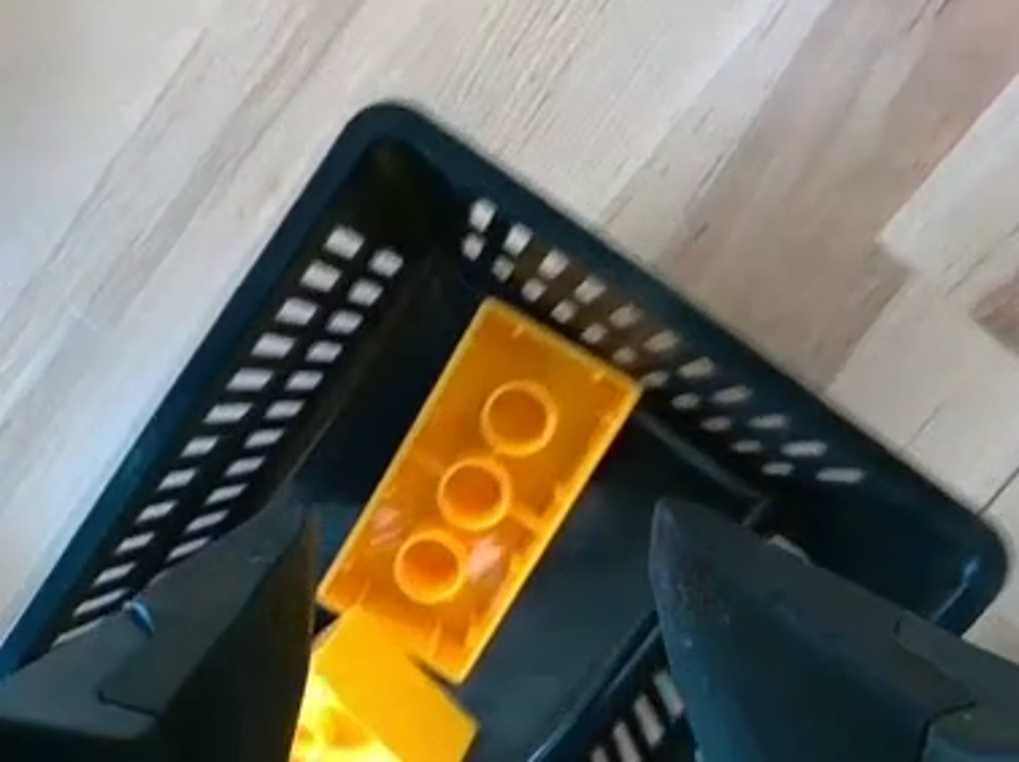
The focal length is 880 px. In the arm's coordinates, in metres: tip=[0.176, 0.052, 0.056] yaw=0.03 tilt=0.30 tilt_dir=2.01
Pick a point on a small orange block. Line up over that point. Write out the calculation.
Small orange block: at (525, 414)
Spot straight below the gripper: (510, 477)
Error right in the picture ≈ 0.002 m
Error up in the picture ≈ 0.012 m
Picture right, in the arm's axes = (cos(yaw), sin(yaw)) = (cos(0.03), sin(0.03)) = (1.000, 0.030)
Picture up, in the arm's axes = (-sin(yaw), cos(yaw)) = (-0.030, 1.000)
Move = error right × picture right + error up × picture up = 0.002 × (1.000, 0.030) + 0.012 × (-0.030, 1.000) = (0.002, 0.012) m
Target = tip + move = (0.176, 0.052) + (0.002, 0.012) = (0.178, 0.064) m
Length of the move = √(0.002² + 0.012²) = 0.012 m
Already lined up (within 0.02 m)? 0.012 < 0.02, so yes
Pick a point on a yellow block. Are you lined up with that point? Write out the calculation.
Yellow block: at (387, 733)
Spot straight below the gripper: (510, 477)
Error right in the picture ≈ -0.020 m
Error up in the picture ≈ -0.040 m
Picture right, in the arm's axes = (cos(yaw), sin(yaw)) = (cos(0.03), sin(0.03)) = (1.000, 0.030)
Picture up, in the arm's axes = (-sin(yaw), cos(yaw)) = (-0.030, 1.000)
Move = error right × picture right + error up × picture up = -0.020 × (1.000, 0.030) + (-0.040) × (-0.030, 1.000) = (-0.019, -0.041) m
Target = tip + move = (0.176, 0.052) + (-0.019, -0.041) = (0.157, 0.011) m
Length of the move = √((-0.019)² + (-0.041)²) = 0.045 m
Lined up (within 0.02 m)? 0.045 ≥ 0.02, so no
